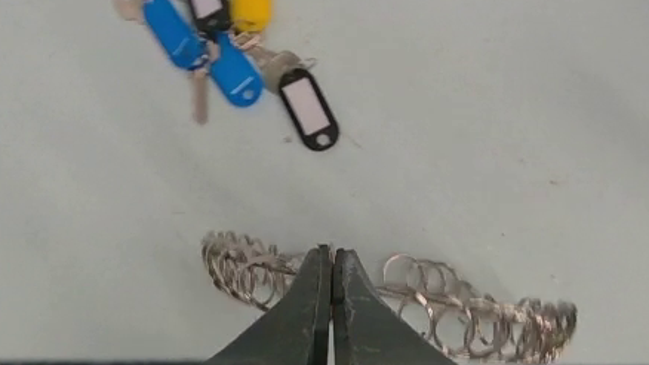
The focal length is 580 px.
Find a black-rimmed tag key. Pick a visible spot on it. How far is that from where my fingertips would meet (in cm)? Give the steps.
Where the fingertips would meet: pixel (331, 265), depth ≈ 14.9 cm
Black-rimmed tag key: pixel (319, 131), depth ≈ 31.4 cm
Ahead = object depth - fingertip depth = 31.4 - 14.9 = 16.5 cm
Right of the fingertips ≈ -0.9 cm
Down from the fingertips ≈ -5.3 cm
Distance = √(ahead² + right² + down²) = √(16.5² + (-0.9)² + (-5.3)²) = 17.4 cm
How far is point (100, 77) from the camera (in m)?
0.320
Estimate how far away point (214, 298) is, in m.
0.298
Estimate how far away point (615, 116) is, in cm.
31.8
